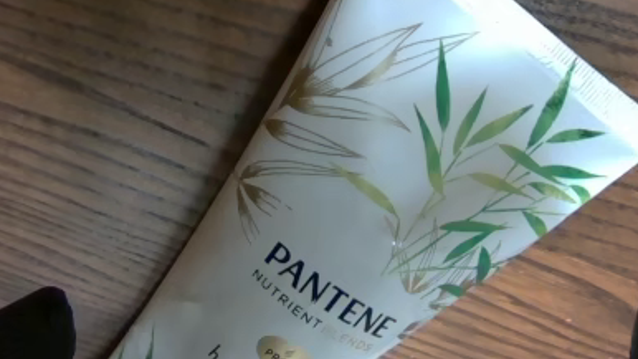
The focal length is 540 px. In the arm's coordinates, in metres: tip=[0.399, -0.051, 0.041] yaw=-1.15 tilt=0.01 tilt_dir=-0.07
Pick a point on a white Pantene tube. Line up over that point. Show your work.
White Pantene tube: at (445, 134)
Spot straight below the gripper: (337, 265)
Offset right in the image ≈ 0.022 m
Offset up in the image ≈ 0.024 m
Image right, in the arm's axes = (cos(yaw), sin(yaw)) = (cos(-1.15), sin(-1.15)) = (0.408, -0.913)
Image up, in the arm's axes = (-sin(yaw), cos(yaw)) = (0.913, 0.408)
Move = offset right × image right + offset up × image up = 0.022 × (0.408, -0.913) + 0.024 × (0.913, 0.408) = (0.031, -0.010) m
Goal = tip + move = (0.399, -0.051) + (0.031, -0.010) = (0.430, -0.061) m
Distance to move = √(0.031² + (-0.010)²) = 0.033 m
Already lined up (within 0.02 m)? 0.033 ≥ 0.02, so no
